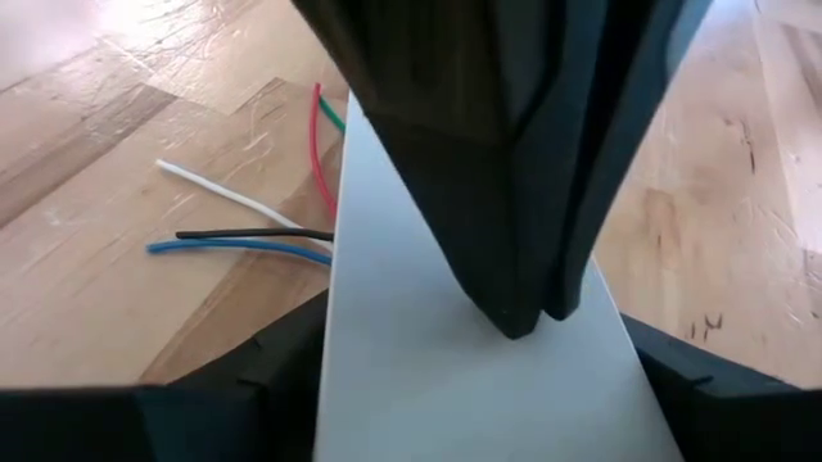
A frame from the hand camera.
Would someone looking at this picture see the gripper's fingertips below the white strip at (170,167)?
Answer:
Yes.
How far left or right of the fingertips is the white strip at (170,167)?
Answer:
Measured sideways from the fingers, the position of the white strip at (170,167) is 3.7 inches to the left.
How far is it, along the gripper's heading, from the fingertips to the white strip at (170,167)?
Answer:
Projected onto the approach axis, the distance from the fingertips to the white strip at (170,167) comes to 1.8 inches.
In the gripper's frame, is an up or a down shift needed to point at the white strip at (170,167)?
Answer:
To aim directly at the white strip at (170,167), the end effector must shift, in its own frame, up.
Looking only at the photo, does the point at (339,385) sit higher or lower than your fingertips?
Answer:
The point at (339,385) is lower in the photo.
